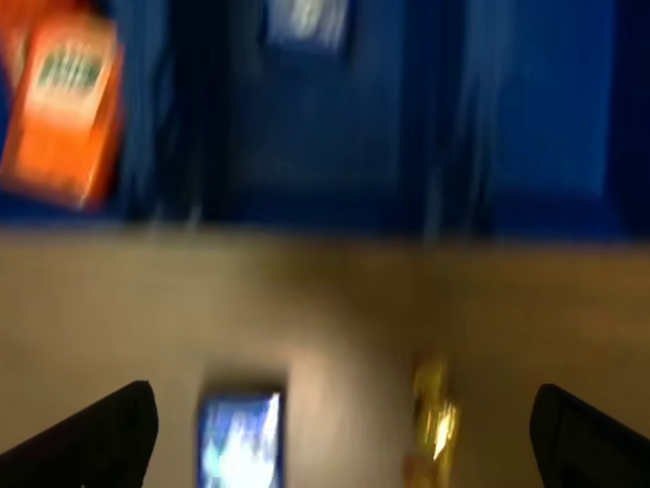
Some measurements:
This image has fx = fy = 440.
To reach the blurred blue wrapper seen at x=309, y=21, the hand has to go left.
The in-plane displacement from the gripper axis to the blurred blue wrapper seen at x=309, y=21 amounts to 0.020 m to the left and 0.070 m up.
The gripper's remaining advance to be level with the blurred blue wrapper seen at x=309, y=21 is 0.148 m.
